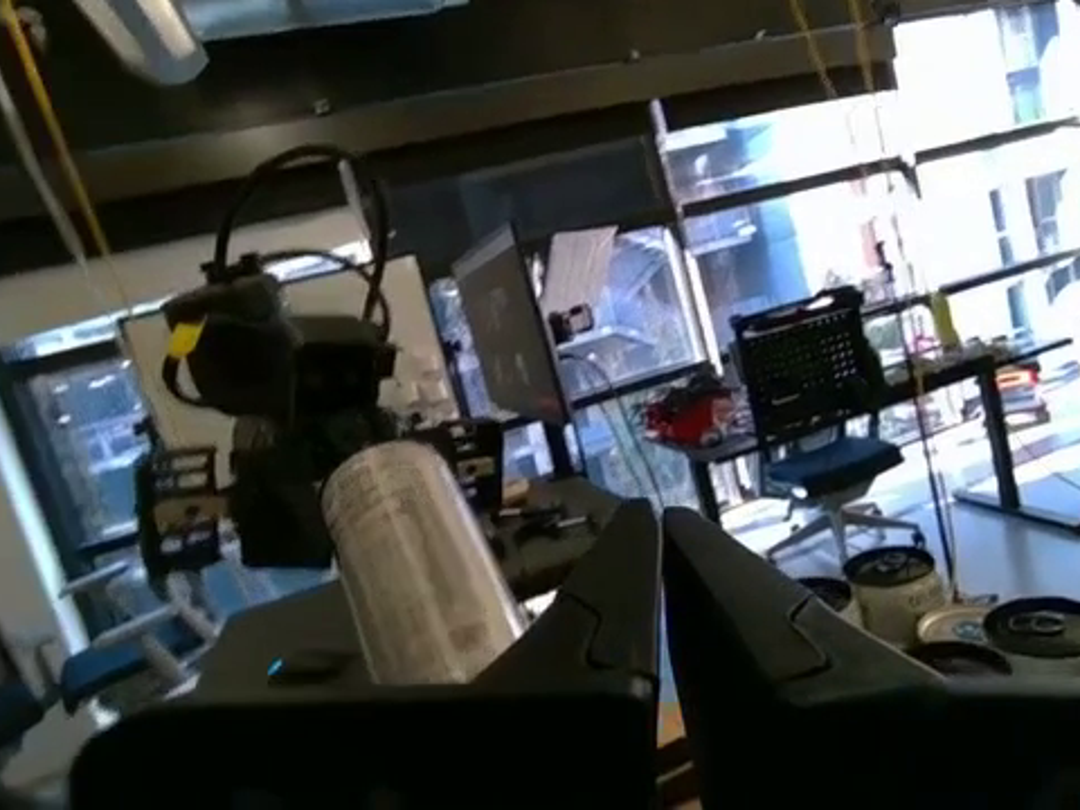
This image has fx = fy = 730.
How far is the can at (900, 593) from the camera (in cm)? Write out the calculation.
Actual span ≈ 4.8 cm
Edges: (860, 607), (938, 580)
Span in pixels = √((938 − 860)² + (607 − 580)²) = 83 px
Depth = focal length × actual span / span in pixels = 730 × 4.8 / 83 = 42.2 cm
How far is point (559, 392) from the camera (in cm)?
113.1
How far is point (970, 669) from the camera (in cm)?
31.9
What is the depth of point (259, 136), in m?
3.259
